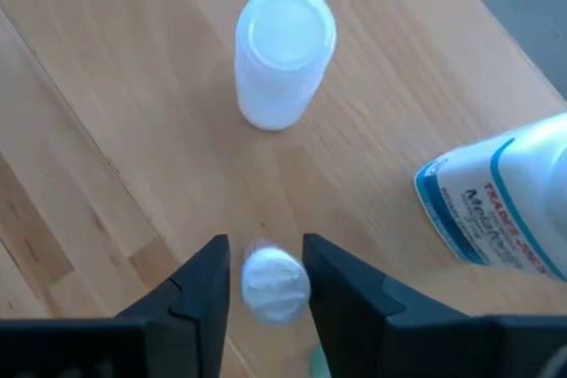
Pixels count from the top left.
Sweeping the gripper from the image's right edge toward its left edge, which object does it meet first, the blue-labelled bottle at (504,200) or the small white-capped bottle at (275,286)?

The blue-labelled bottle

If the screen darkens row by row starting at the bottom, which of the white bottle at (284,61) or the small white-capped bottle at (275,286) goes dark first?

The small white-capped bottle

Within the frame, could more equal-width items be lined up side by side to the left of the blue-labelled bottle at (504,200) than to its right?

Yes

